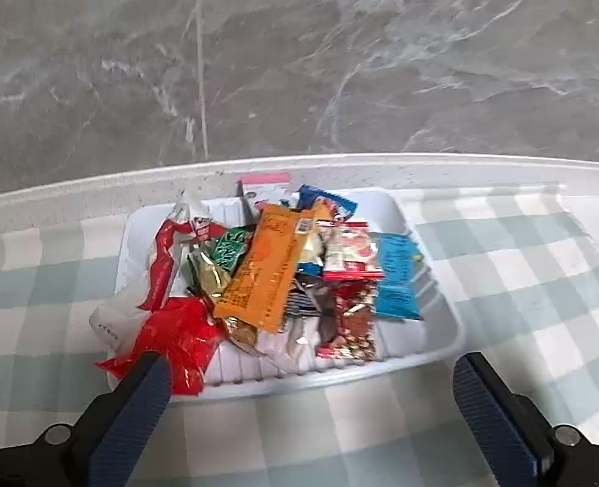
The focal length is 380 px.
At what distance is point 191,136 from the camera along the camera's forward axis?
0.387 metres

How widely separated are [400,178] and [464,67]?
6.60 inches

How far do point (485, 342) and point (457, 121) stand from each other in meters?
0.282

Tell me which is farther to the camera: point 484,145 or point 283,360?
point 484,145

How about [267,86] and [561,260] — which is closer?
[267,86]

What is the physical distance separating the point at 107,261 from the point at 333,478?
0.322 m

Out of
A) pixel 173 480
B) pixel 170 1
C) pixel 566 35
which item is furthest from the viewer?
pixel 566 35

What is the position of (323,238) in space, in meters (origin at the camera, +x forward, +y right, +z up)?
(0.346, 0.022, 0.005)

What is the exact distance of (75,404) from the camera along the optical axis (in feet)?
0.890

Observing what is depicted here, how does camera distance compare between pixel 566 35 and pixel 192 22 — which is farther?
pixel 566 35

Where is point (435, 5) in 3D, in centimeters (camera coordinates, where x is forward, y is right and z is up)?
(32.5, 14.1, 25.3)

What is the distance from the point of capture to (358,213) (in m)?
0.457

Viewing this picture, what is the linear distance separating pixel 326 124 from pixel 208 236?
0.599ft

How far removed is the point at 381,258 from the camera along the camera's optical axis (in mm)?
350

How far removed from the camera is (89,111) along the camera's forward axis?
33.1 cm

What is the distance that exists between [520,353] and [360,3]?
0.398 metres

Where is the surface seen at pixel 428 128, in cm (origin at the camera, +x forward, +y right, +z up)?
(44.9, 16.4, 14.8)

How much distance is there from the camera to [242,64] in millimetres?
341

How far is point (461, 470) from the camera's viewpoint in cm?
25.7

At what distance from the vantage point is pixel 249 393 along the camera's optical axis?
0.899 ft

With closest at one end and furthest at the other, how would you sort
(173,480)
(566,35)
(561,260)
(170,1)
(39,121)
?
(173,480) < (170,1) < (39,121) < (566,35) < (561,260)

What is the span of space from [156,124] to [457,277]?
377 mm

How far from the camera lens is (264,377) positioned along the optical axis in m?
0.312
